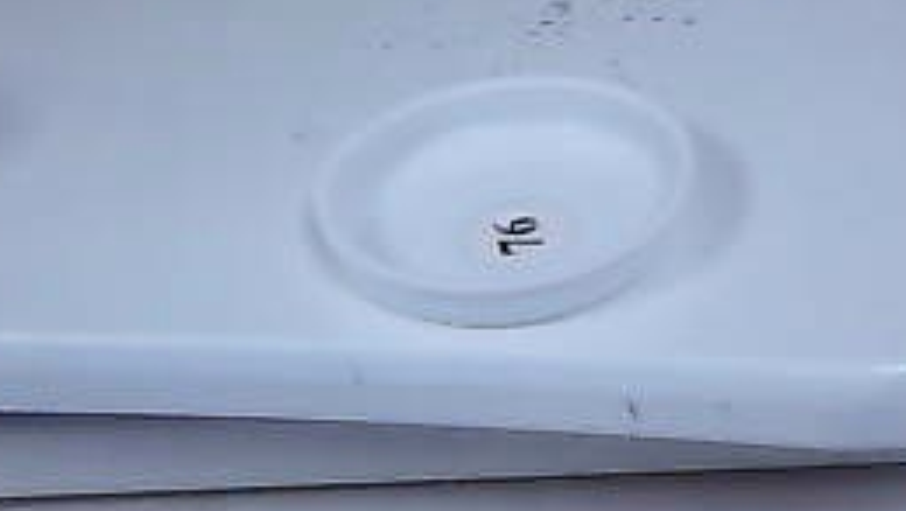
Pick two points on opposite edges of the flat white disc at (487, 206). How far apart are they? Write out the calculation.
Physical span ≈ 7.1 cm
Edges: (318, 241), (705, 163)
Apparent span = √((705 - 318)² + (241 - 163)²) = 395 px
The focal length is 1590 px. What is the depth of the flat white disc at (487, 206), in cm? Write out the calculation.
Distance from the camera = focal length × physical span / apparent span = 1590 × 7.1 / 395 = 28.6 cm
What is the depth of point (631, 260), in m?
0.267
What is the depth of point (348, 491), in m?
0.310
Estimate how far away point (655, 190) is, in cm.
28.5
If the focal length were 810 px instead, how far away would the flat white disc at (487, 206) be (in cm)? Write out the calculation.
Distance from the camera = focal length × physical span / apparent span = 810 × 7.1 / 395 = 14.6 cm
